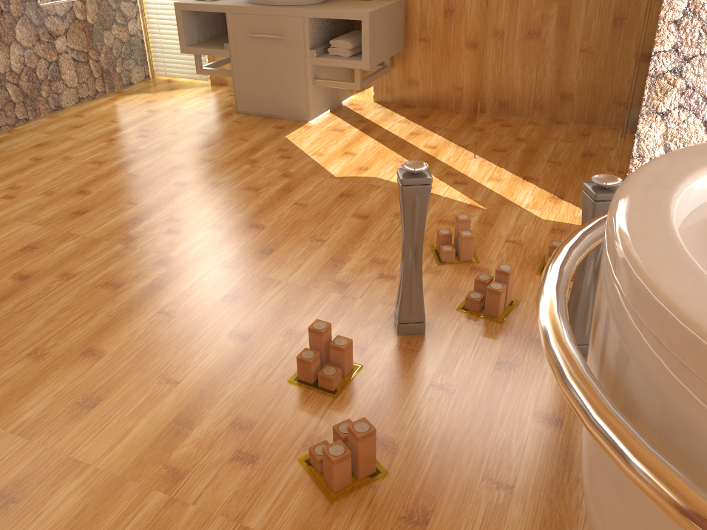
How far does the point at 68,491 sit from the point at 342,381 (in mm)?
651

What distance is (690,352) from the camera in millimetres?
635

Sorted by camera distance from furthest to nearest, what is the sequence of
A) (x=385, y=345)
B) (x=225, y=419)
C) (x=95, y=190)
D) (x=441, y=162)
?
(x=441, y=162) → (x=95, y=190) → (x=385, y=345) → (x=225, y=419)

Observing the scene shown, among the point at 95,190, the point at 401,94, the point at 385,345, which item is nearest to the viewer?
the point at 385,345

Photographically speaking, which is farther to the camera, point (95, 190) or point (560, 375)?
point (95, 190)

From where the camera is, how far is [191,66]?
426cm

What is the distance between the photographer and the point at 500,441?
4.75ft

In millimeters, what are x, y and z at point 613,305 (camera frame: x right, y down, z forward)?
(312, 49, 791)

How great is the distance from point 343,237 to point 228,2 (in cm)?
183

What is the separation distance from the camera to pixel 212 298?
1979 millimetres

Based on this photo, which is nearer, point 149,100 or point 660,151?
point 660,151

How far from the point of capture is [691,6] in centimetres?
192

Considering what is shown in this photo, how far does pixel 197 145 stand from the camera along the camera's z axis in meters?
3.20

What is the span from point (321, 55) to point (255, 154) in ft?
2.20

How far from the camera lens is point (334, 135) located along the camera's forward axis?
3.30 m

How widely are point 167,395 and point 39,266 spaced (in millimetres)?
876

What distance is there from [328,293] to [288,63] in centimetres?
181

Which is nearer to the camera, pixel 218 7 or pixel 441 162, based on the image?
pixel 441 162

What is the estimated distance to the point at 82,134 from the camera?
337cm

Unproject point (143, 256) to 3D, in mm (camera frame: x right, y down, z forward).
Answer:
(-712, -30, 2220)

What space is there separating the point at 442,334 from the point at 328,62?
196 cm

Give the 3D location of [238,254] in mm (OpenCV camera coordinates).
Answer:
(-390, -35, 2220)

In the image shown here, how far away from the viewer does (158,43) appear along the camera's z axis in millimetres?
4295
